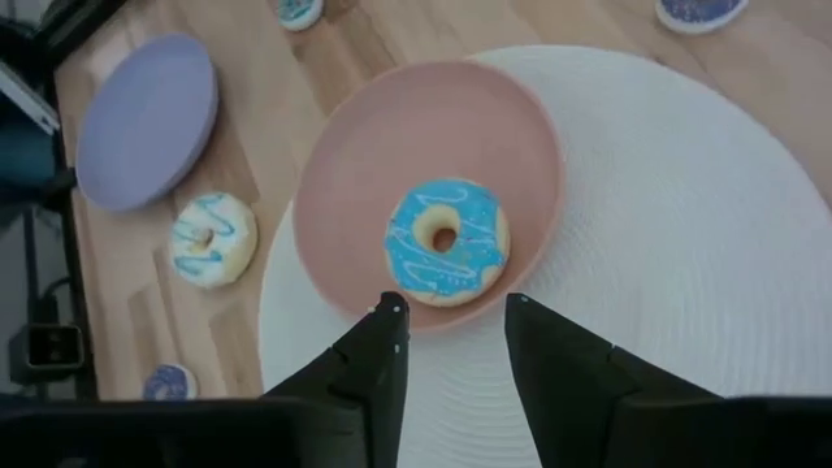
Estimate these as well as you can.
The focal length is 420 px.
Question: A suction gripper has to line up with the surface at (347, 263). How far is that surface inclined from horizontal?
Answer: 23°

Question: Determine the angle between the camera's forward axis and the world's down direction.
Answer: 27°

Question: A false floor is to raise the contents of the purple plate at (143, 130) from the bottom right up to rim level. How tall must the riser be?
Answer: 0.6 inches

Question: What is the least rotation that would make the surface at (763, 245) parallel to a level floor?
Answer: 0°

